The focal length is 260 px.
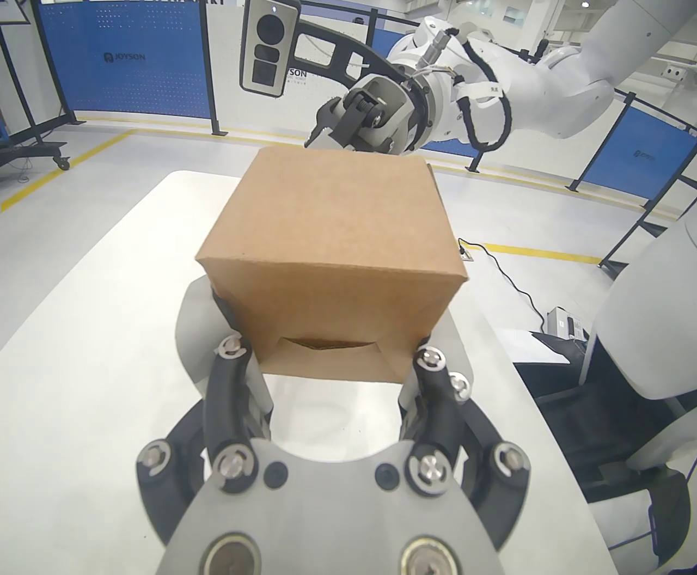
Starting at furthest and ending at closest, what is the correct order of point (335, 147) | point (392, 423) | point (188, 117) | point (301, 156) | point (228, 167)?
1. point (188, 117)
2. point (228, 167)
3. point (392, 423)
4. point (335, 147)
5. point (301, 156)

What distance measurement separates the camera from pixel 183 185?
1.760ft

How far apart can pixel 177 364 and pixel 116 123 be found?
144.93 inches

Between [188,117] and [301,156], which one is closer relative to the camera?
[301,156]

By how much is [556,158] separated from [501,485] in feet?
13.705

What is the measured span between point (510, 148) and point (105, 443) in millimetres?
3890

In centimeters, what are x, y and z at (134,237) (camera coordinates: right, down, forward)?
(-31.1, -8.6, 39.6)

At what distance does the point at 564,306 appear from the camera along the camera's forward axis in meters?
1.461

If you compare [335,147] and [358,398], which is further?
[358,398]

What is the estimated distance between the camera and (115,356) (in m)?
0.257

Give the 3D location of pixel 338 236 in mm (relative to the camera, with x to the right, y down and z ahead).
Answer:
(2, -18, 83)

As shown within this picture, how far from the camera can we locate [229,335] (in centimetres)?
9.0

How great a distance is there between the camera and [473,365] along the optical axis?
0.332 meters

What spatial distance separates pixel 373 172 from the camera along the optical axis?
0.357 feet

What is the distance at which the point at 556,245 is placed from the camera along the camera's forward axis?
1.959 metres

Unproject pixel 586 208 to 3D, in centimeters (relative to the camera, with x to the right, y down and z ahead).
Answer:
(272.9, -90.0, 263.7)

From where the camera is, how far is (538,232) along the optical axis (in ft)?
6.838

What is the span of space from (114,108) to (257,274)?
12.330 feet

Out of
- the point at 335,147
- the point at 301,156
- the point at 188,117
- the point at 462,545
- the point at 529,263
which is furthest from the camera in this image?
the point at 188,117

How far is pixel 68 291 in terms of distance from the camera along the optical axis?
11.90 inches

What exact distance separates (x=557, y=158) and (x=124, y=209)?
4297 millimetres

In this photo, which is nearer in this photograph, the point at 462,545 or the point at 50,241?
the point at 462,545

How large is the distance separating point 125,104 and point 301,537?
373.9cm
